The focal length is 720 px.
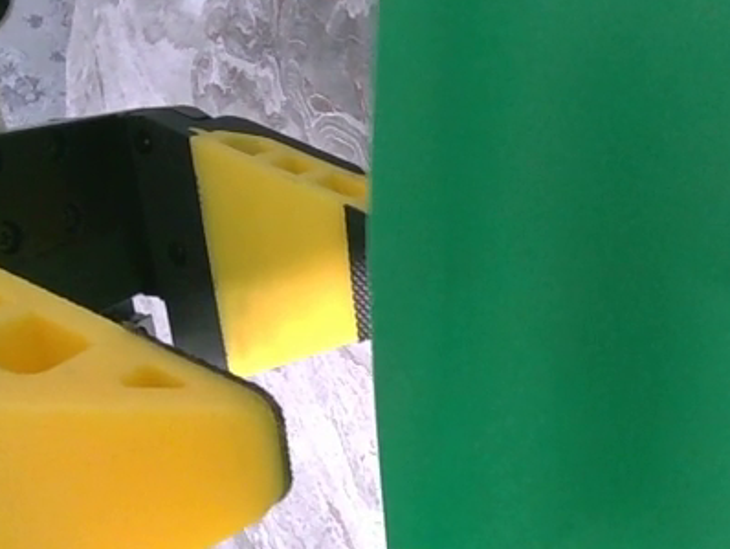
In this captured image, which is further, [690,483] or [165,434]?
[690,483]

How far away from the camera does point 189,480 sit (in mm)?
79

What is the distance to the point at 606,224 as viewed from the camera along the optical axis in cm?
14.5

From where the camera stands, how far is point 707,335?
13.0 centimetres

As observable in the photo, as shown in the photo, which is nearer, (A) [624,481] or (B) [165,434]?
(B) [165,434]

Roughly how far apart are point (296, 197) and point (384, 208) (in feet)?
0.07

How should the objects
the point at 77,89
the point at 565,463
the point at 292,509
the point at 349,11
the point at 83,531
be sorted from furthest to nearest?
1. the point at 77,89
2. the point at 292,509
3. the point at 349,11
4. the point at 565,463
5. the point at 83,531

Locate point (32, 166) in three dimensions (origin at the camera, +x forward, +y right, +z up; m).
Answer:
(0.143, -0.065, 0.021)

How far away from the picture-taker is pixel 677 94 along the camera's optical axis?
134 mm

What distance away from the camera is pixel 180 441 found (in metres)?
0.08

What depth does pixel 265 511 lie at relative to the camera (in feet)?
0.27

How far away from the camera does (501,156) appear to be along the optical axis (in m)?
0.15

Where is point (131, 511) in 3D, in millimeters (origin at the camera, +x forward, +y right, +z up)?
(77, -26, -26)

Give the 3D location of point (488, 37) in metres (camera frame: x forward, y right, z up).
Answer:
(0.154, 0.026, 0.050)

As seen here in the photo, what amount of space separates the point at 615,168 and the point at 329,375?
145mm

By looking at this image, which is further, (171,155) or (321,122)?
(321,122)

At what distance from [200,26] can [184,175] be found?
0.22m

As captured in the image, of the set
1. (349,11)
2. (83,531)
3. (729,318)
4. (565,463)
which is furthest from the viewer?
(349,11)

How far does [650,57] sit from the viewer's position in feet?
0.45

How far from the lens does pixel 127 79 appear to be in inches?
18.12

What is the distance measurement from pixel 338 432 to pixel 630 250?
14.5 centimetres

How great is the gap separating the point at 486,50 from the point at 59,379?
0.373 ft

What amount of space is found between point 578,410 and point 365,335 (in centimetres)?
4.8
